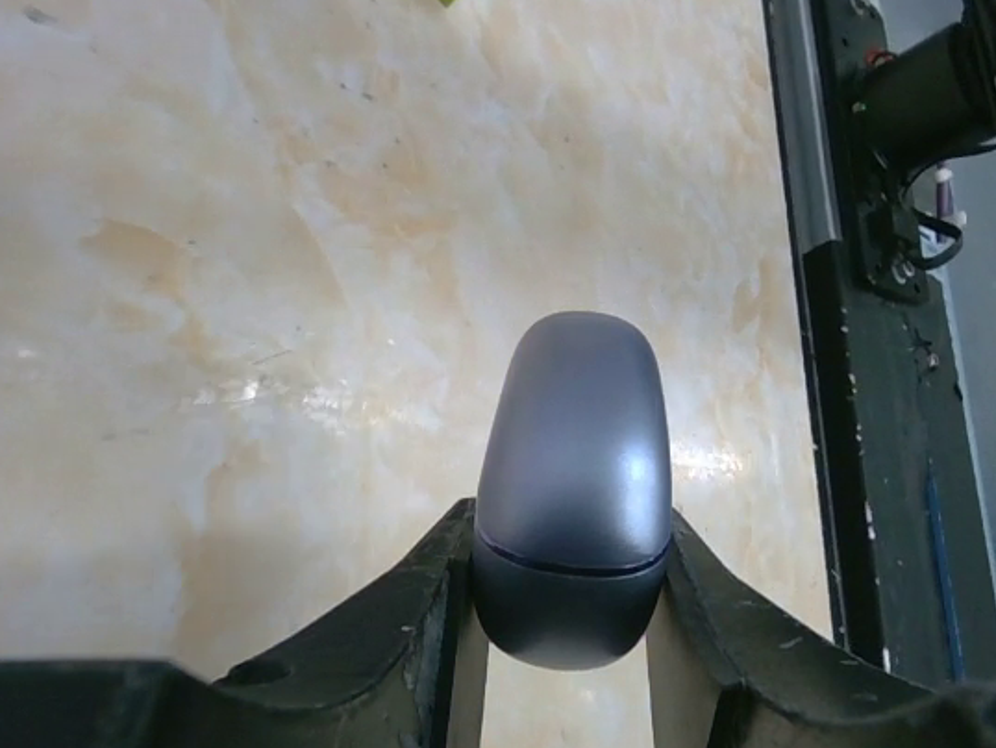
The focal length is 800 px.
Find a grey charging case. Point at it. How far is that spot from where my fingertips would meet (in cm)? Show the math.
Where the fingertips would meet: pixel (564, 528), depth ≈ 14.9 cm
Grey charging case: pixel (576, 434), depth ≈ 11.4 cm
Ahead = object depth - fingertip depth = 11.4 - 14.9 = -3.5 cm
Right of the fingertips ≈ 0.2 cm
Down from the fingertips ≈ -1.8 cm
Distance = √(ahead² + right² + down²) = √((-3.5)² + 0.2² + (-1.8)²) = 3.9 cm
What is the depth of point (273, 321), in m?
0.20
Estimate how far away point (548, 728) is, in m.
0.23
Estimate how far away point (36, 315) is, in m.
0.17
